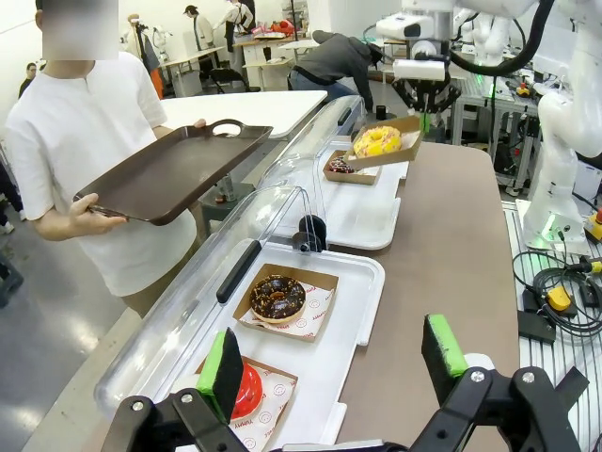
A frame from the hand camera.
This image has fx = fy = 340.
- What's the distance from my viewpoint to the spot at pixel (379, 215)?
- It's 742 millimeters away.
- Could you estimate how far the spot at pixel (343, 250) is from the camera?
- It's roughly 668 millimeters from the lens.
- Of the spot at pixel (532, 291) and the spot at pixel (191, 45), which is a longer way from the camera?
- The spot at pixel (191, 45), I'd say.
